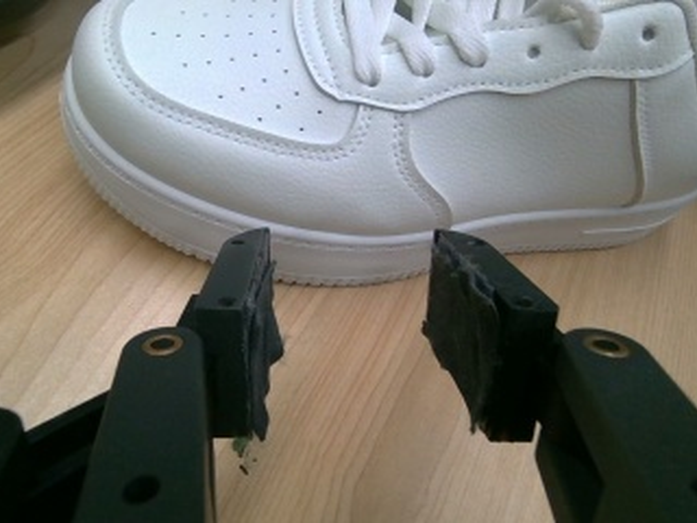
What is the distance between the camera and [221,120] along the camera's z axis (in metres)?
0.134

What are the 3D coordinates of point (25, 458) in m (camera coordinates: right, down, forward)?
(-0.040, 0.025, 0.055)

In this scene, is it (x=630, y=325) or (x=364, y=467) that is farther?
(x=630, y=325)

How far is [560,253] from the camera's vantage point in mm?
231

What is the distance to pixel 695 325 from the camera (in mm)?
235

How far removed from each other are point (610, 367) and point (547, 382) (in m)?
0.012

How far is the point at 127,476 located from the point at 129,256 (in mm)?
128

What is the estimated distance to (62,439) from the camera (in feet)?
0.205

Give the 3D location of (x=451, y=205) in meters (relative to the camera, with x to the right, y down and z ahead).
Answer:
(0.035, -0.019, 0.164)

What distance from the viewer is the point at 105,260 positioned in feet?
0.518

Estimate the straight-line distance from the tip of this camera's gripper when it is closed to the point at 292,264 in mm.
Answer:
57

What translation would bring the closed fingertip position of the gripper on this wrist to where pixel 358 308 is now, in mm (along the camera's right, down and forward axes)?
(4, 16, 69)

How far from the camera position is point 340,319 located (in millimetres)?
177

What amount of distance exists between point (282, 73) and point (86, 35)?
6.0cm

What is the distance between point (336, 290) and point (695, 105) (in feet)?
0.445

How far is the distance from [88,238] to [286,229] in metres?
0.072

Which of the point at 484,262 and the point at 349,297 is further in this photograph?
the point at 349,297

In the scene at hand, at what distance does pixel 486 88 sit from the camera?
5.81 inches

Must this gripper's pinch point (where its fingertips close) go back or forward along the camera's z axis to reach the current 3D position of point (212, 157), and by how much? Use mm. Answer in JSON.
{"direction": "forward", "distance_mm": 24}

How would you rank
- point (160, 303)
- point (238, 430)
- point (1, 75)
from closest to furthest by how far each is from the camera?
point (238, 430) < point (160, 303) < point (1, 75)

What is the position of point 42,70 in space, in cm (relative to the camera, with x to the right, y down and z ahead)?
(-13.0, -8.1, 18.8)

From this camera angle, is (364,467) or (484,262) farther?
(364,467)

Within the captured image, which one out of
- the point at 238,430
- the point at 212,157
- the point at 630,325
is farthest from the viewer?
the point at 630,325

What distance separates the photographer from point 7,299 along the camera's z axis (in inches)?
5.55

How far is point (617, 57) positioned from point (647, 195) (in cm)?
6.3

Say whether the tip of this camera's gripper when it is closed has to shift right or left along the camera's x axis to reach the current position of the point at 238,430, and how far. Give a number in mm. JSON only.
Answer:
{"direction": "left", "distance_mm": 18}

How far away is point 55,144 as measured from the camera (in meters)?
0.173
